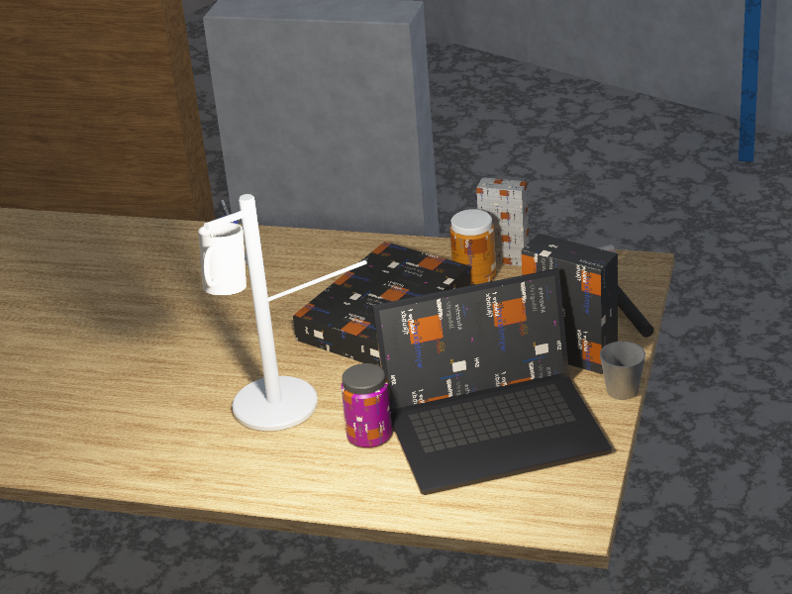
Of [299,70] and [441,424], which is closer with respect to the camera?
[441,424]

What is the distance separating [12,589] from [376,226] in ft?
4.558

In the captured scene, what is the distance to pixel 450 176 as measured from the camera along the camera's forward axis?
5411 millimetres

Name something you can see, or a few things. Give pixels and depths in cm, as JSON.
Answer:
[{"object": "jar", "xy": [474, 244], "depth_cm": 311.7}, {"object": "cup", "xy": [622, 368], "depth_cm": 278.6}]

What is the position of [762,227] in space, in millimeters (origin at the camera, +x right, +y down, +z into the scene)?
(1109, -211, 4999)

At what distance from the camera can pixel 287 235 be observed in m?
3.391

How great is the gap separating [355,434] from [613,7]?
331.7 cm

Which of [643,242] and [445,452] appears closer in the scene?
[445,452]

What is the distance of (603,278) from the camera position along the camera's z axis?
2802 mm

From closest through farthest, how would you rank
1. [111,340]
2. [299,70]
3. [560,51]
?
[111,340]
[299,70]
[560,51]

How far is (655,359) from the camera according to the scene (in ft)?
14.635

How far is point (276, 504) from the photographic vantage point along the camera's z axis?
266.7 centimetres

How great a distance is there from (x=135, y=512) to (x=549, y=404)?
719 millimetres

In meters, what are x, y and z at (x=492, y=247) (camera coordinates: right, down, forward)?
(0.184, -0.093, 3.146)

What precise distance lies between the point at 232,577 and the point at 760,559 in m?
1.218

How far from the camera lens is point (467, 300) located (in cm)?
279.4

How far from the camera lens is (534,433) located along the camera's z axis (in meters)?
2.755

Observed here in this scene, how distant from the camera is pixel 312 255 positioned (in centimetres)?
331.4
